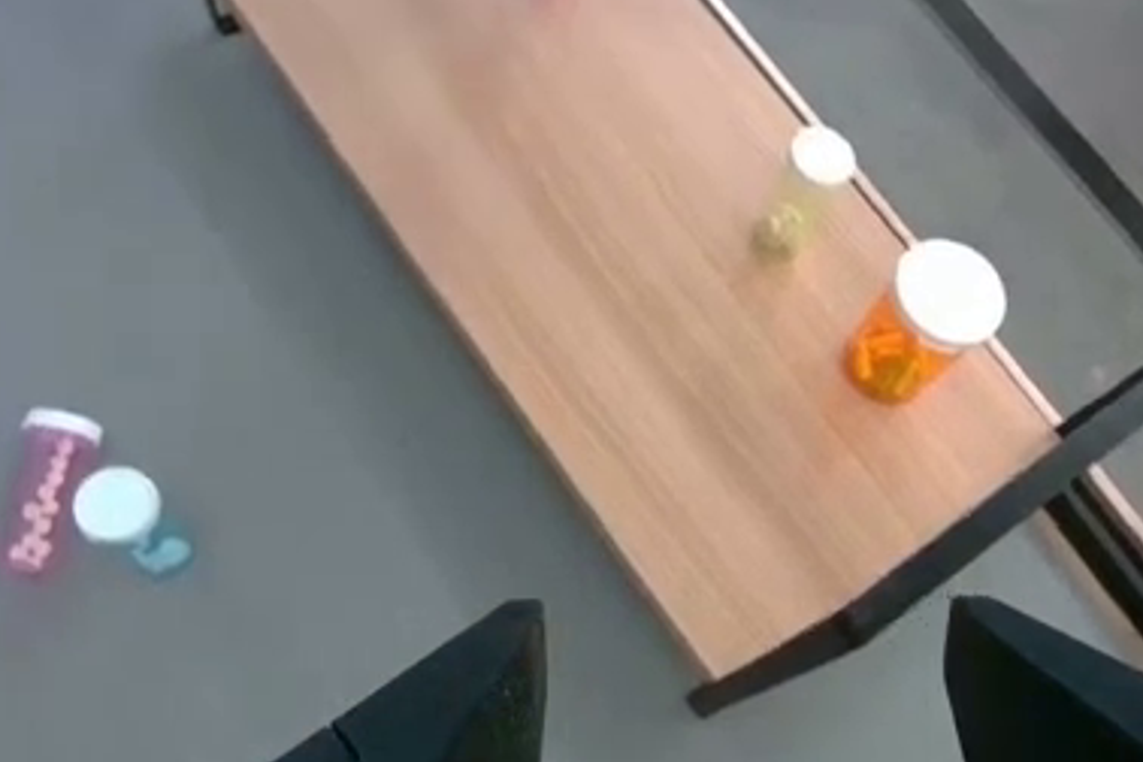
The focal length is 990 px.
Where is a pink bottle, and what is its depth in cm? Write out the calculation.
Pixel: (61, 433)
Endpoints: (40, 573), (64, 412)
Size in pixels = sqrt((64 - 40)^2 + (573 - 412)^2) = 163 px
Actual size: about 6.3 cm
Distance = focal length * actual size / size in pixels = 990 * 6.3 / 163 = 38.3 cm
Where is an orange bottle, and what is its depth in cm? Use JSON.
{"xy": [935, 319], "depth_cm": 36.6}
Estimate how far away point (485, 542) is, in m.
0.417
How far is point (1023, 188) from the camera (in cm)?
160.6
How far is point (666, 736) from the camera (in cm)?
40.5
